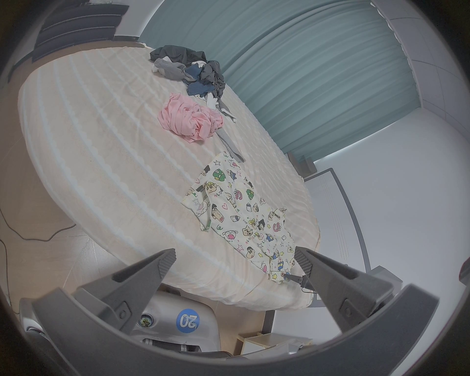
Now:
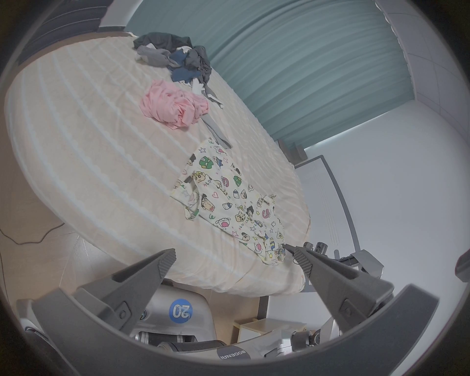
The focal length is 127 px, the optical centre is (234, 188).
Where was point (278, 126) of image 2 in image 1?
[288, 139]
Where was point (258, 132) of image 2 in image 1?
[269, 146]
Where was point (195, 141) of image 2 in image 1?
[210, 154]
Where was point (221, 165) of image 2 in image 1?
[235, 178]
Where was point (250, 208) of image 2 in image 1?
[262, 221]
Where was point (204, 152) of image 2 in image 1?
[219, 164]
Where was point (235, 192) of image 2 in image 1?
[248, 205]
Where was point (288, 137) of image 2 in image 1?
[297, 151]
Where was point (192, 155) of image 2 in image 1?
[207, 166]
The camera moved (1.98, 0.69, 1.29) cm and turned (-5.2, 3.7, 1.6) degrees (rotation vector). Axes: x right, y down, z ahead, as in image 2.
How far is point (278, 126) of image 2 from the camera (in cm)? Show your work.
Match in image 1: (288, 139)
Lens distortion: too large to triangulate
Depth: about 157.2 cm
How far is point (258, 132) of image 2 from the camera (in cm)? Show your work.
Match in image 1: (269, 146)
Lens distortion: small
With the camera's turn undone = (269, 146) rotated by (5.2, -3.7, -1.6) degrees = (260, 133)
Shift in x = 260 - 258 = 2 px, too small to triangulate
Depth: about 110.2 cm
